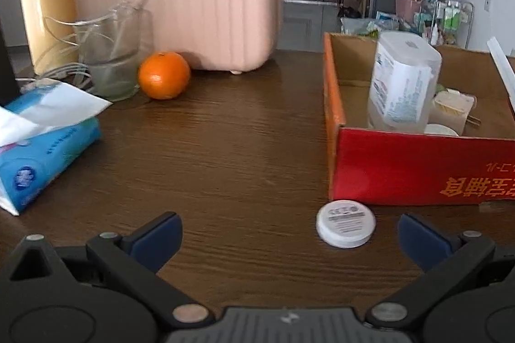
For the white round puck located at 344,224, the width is four centimetres.
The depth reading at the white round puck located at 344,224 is twenty-three centimetres.
